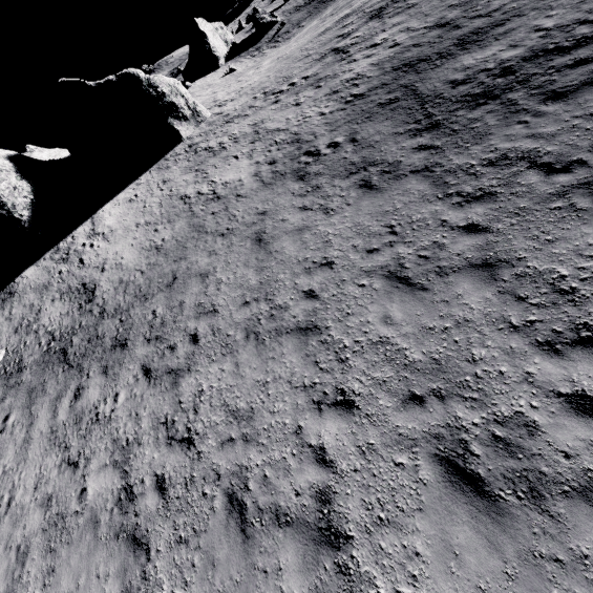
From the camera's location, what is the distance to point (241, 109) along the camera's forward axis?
24.1 meters

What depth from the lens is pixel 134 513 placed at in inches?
296

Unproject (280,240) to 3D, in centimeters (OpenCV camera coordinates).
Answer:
(-56, -190, 1140)

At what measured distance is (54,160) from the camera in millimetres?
25336

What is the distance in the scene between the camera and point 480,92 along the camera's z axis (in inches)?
415

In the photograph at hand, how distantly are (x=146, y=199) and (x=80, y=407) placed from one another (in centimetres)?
1419

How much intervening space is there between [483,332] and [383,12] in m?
23.4

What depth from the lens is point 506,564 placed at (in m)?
4.31

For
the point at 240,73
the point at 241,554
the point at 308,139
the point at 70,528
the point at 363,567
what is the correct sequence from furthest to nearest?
the point at 240,73 → the point at 308,139 → the point at 70,528 → the point at 241,554 → the point at 363,567

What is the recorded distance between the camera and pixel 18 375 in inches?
559

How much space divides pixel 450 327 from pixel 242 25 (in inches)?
3791

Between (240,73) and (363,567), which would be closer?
(363,567)

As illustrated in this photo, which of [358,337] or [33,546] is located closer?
[358,337]

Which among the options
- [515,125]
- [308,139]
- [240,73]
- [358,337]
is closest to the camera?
[358,337]

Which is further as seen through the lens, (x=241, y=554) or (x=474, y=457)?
(x=241, y=554)

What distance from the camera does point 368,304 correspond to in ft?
25.9

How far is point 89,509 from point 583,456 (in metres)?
10.1

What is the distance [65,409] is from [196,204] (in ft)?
35.3

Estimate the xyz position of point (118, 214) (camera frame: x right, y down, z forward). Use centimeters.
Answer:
(-1179, -539, 2154)

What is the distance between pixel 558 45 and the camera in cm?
984

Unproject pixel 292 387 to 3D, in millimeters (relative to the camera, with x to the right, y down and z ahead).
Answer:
(-115, 2048, 7569)

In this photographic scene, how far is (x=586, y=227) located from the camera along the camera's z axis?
635cm

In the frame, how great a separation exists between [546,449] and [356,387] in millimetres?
3016
